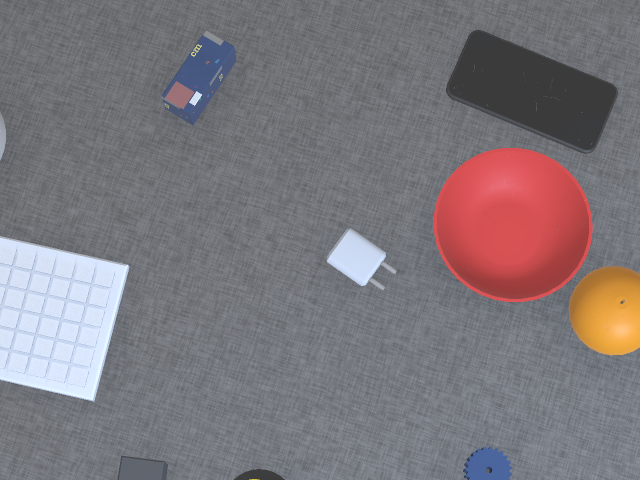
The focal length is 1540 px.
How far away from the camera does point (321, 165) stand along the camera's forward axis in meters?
1.468

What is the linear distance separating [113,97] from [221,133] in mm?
111

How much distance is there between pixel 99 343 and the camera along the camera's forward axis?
141.5 centimetres

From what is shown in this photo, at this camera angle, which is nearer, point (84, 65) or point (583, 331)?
point (583, 331)

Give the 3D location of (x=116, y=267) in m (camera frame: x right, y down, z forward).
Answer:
(-0.190, 0.026, 1.431)

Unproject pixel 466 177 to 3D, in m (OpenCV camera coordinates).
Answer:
(0.137, -0.058, 1.435)

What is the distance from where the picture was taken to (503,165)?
4.727 ft

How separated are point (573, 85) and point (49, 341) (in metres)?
0.552

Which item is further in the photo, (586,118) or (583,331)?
(586,118)

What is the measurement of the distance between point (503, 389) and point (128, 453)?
35.0 cm

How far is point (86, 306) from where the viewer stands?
1423 millimetres

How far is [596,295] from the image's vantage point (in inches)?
53.84

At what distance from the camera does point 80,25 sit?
1.500 metres

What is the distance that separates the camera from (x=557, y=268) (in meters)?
1.424

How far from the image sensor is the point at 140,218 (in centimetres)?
145.6

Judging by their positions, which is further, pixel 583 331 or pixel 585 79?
pixel 585 79

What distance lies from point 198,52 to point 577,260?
404 mm
